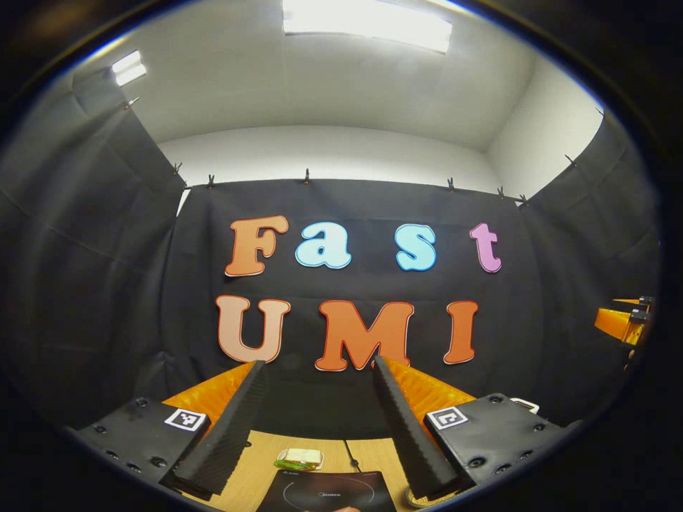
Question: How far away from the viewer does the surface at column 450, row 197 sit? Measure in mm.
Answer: It's 1083 mm away.

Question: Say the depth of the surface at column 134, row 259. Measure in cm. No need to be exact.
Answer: I'd say 60 cm.

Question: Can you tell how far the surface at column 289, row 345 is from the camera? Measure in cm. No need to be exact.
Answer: Close to 77 cm.

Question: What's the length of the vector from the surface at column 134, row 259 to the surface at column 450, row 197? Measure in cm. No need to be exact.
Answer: My estimate is 151 cm.

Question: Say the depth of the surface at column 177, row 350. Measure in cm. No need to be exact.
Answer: About 67 cm.

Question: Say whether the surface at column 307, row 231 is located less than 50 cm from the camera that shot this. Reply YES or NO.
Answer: NO

